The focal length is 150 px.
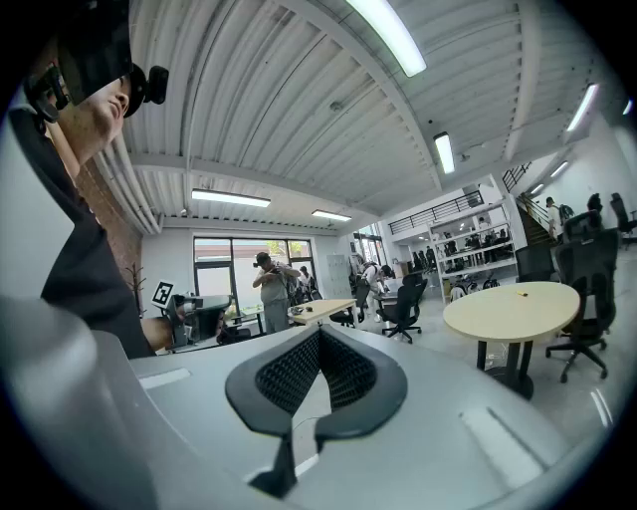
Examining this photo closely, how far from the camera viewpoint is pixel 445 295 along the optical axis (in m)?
2.75

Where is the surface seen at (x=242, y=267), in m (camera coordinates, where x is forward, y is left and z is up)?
(3.614, 2.047, -0.421)

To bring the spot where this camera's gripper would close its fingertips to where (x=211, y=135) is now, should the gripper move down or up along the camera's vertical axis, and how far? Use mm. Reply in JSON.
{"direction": "up", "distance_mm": 1351}

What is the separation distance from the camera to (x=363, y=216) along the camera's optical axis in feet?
15.96

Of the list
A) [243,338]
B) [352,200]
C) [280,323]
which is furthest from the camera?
[352,200]

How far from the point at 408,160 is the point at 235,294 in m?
4.72

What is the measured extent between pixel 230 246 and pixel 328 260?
2840 millimetres

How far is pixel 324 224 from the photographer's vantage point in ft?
16.41

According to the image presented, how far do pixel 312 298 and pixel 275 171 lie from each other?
317.1cm

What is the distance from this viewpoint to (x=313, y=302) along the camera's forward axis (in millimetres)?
2750

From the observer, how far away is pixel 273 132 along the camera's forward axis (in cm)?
143.1

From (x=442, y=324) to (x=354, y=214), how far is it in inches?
145.41

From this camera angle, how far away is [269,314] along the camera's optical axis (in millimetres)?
1890

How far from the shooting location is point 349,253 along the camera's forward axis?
20.014ft

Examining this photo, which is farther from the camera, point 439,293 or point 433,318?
point 439,293

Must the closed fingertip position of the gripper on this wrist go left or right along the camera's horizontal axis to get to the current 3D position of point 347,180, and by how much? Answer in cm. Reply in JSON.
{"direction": "right", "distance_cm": 51.9}

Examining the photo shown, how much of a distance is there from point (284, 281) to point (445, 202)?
936.3cm

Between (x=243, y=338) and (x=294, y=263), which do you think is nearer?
(x=243, y=338)

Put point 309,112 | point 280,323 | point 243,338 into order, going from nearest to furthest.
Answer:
point 309,112 < point 280,323 < point 243,338

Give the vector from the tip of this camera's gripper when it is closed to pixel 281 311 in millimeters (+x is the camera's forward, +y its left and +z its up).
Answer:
(1802, 535, -758)

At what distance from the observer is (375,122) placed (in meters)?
1.45

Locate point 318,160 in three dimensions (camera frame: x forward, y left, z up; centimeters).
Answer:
(205.0, 5.0, 135.4)

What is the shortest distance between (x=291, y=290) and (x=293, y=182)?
1.78 metres

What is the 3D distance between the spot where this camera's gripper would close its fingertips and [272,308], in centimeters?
202.3

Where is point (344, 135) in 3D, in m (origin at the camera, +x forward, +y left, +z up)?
(1.645, -0.303, 1.486)

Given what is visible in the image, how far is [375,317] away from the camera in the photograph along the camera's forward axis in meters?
3.04

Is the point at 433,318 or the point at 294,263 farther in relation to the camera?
the point at 294,263
